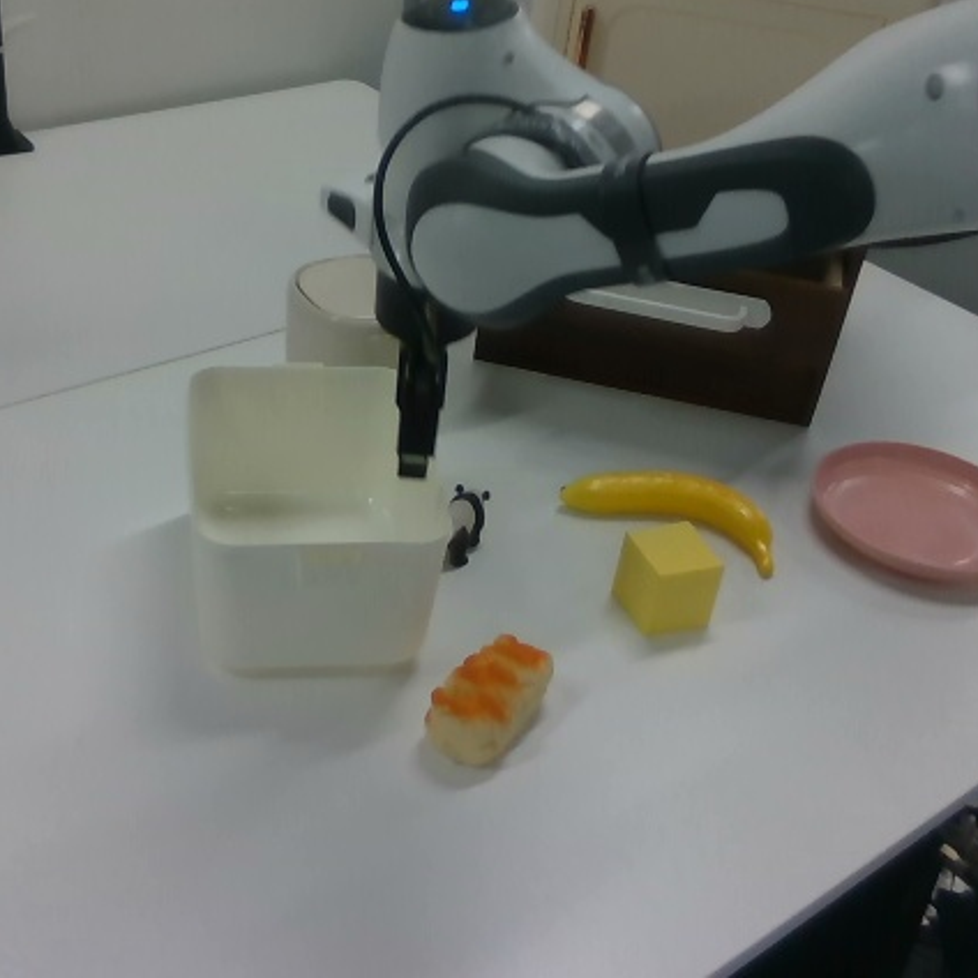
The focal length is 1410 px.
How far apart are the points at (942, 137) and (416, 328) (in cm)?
39.0
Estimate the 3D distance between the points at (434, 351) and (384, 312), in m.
0.044
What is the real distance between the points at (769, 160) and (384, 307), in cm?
34.9
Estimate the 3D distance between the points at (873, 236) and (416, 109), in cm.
28.3
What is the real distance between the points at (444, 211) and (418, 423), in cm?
23.4
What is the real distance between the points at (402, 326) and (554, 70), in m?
0.213
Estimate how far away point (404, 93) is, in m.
0.831
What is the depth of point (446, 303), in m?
0.784
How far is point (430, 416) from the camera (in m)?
0.953
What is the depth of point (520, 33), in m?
0.811
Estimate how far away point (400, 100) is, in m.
0.836
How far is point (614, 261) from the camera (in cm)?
72.1
